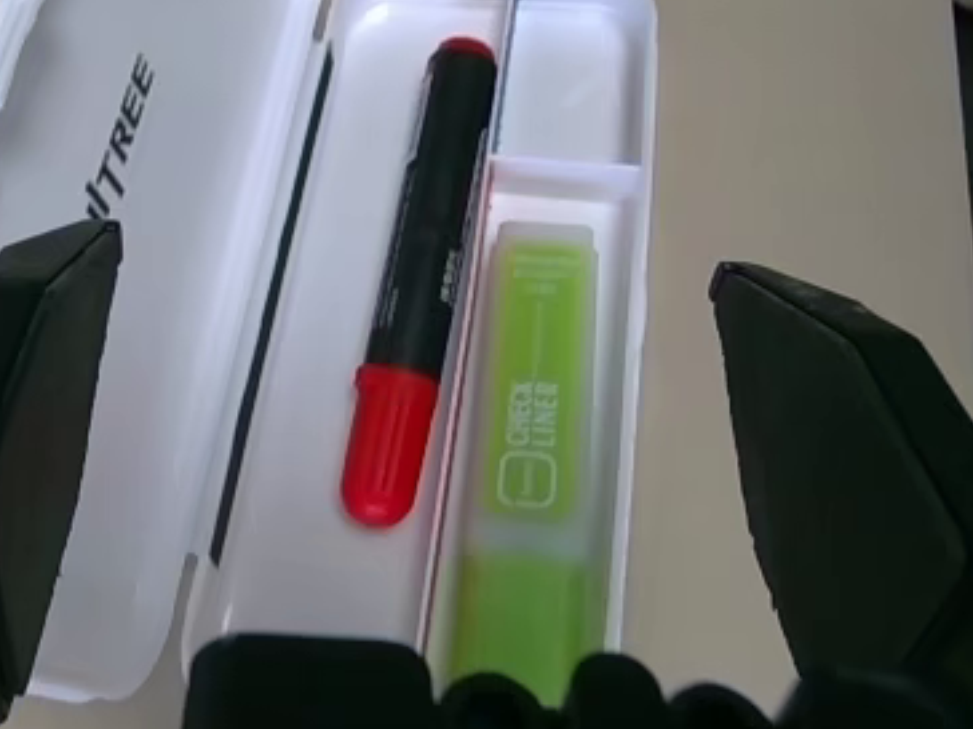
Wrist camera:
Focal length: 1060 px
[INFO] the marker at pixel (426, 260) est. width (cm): 1.8
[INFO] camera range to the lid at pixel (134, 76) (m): 0.230
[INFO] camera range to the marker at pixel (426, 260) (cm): 24.6
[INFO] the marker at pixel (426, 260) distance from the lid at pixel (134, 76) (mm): 78
